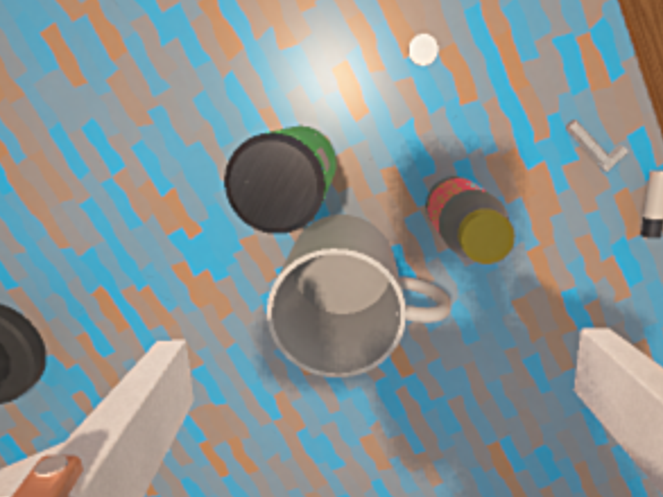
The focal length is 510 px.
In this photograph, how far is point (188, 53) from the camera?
1.238ft

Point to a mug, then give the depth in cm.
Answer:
(345, 299), 41.5 cm

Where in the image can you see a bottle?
(476, 229)

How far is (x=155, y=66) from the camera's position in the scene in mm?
381

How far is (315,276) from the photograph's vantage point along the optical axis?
412 millimetres

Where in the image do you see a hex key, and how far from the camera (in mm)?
[593,147], 370 mm

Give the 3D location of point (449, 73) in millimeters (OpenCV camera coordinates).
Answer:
(85, -127, 370)

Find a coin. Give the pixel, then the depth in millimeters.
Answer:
[424,50], 366 millimeters

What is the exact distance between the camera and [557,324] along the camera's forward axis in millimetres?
415

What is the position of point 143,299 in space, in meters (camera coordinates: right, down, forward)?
(-0.158, 0.043, 0.430)

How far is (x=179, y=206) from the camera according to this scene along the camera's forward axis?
407mm

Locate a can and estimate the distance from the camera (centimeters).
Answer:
(279,179), 26.2 centimeters

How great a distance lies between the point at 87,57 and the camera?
382 millimetres

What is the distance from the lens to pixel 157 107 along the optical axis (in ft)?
1.27

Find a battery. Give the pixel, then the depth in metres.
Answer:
(655,204), 0.373 metres

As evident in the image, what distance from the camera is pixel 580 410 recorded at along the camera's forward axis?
435 mm
